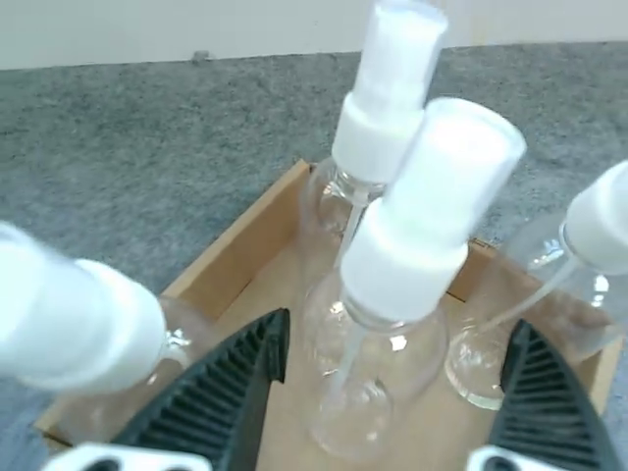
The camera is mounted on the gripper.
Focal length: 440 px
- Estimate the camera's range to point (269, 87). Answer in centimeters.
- 30.9 centimeters
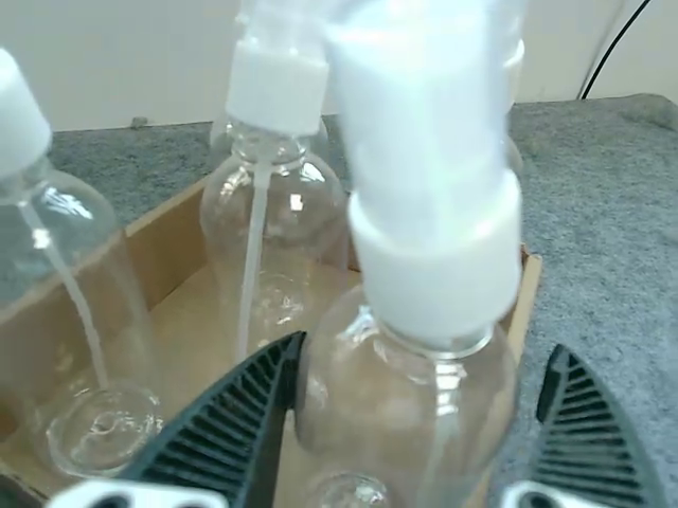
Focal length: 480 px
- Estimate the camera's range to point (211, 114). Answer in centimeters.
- 37.2 centimeters
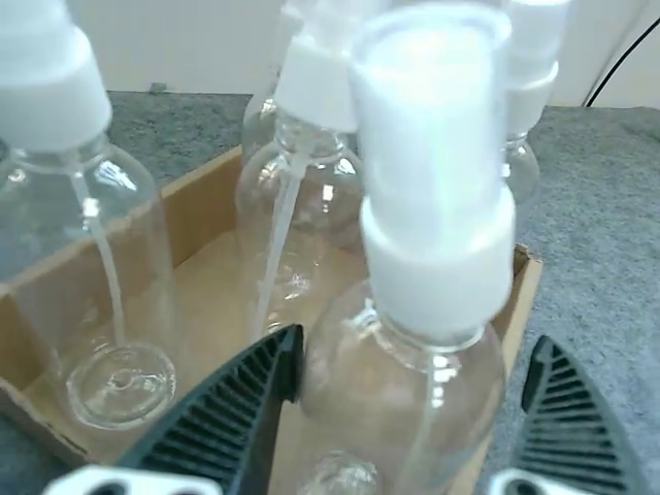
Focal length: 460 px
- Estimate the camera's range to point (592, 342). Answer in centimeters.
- 22.0 centimeters
